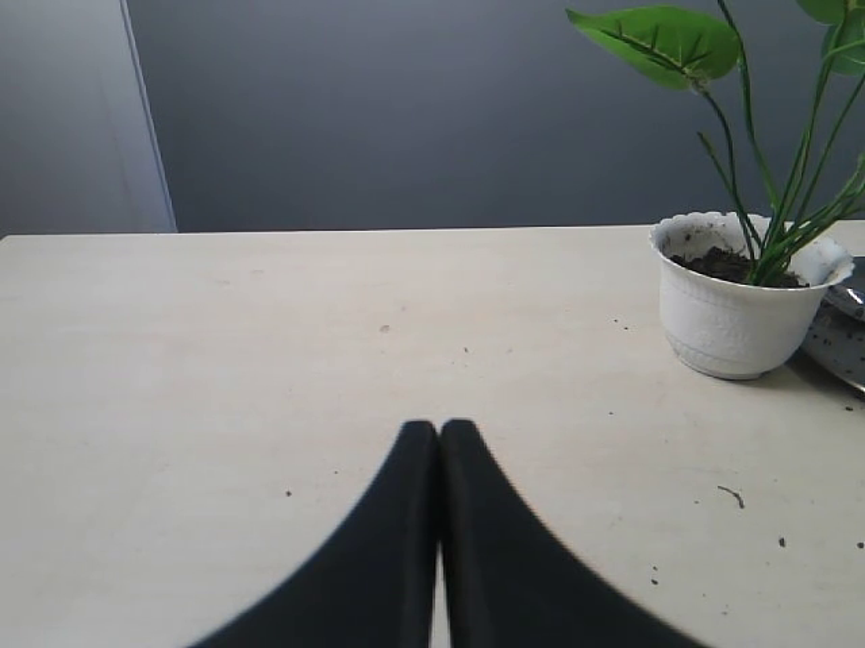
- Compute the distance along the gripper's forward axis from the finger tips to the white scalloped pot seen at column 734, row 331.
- 32 cm.
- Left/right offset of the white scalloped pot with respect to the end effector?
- That's 21 cm to the right.
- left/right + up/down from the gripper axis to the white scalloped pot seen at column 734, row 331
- Move the gripper 21 cm to the right and 11 cm down.
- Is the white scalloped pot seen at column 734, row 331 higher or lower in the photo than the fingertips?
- In the photo, the white scalloped pot seen at column 734, row 331 appears higher than the fingertips.
